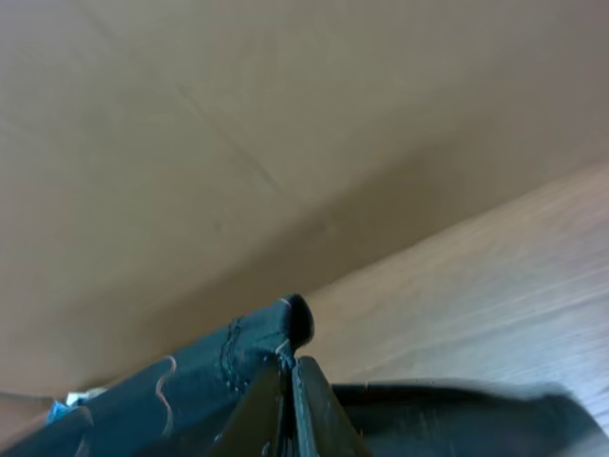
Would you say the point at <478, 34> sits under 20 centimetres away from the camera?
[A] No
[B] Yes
A
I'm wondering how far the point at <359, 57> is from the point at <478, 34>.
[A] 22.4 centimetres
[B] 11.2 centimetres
B
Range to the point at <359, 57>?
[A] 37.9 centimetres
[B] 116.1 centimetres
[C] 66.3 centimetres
A
